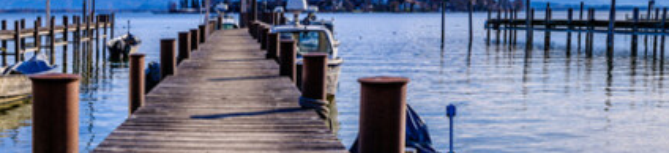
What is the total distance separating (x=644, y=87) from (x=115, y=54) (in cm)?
3175

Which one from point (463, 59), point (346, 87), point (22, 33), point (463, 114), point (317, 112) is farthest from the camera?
point (463, 59)

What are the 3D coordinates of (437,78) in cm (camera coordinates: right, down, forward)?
(450, 7, 4501)

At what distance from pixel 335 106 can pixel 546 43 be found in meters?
41.6

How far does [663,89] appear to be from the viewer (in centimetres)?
3817

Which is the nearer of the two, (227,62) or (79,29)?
(227,62)

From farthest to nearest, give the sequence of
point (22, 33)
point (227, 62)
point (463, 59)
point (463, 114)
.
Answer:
point (463, 59) → point (22, 33) → point (463, 114) → point (227, 62)

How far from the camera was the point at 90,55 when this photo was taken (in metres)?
64.3

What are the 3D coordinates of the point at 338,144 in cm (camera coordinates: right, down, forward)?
(5, 72, 1104)

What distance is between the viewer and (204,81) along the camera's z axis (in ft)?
62.6

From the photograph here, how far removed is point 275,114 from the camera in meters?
13.8

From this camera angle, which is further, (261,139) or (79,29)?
(79,29)

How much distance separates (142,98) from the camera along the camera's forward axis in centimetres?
1523

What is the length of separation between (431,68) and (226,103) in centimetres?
3810

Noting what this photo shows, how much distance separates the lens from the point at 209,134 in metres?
11.7

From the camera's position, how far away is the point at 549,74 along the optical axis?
150ft

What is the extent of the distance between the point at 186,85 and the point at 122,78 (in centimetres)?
2935

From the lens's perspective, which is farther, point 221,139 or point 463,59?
point 463,59

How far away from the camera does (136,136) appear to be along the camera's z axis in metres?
11.4

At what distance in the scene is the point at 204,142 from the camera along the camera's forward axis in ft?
36.2

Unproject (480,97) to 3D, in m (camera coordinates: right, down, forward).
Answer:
(4.93, 0.69, 34.86)

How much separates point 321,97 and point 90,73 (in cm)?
3686

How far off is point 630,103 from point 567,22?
145 ft
